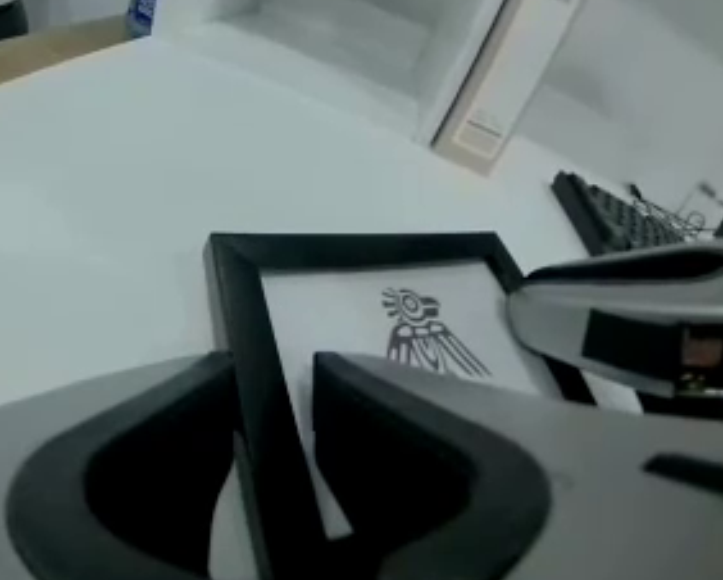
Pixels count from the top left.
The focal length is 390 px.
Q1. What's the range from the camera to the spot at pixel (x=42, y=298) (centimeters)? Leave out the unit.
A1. 11.1

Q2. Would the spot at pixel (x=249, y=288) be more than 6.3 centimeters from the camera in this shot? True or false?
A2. true

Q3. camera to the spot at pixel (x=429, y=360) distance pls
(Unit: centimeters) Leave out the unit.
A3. 15.8

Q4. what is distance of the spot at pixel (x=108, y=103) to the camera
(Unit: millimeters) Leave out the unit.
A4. 191

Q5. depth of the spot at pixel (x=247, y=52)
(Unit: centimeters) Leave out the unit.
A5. 32.3

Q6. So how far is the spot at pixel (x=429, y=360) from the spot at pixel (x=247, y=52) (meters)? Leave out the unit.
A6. 0.337

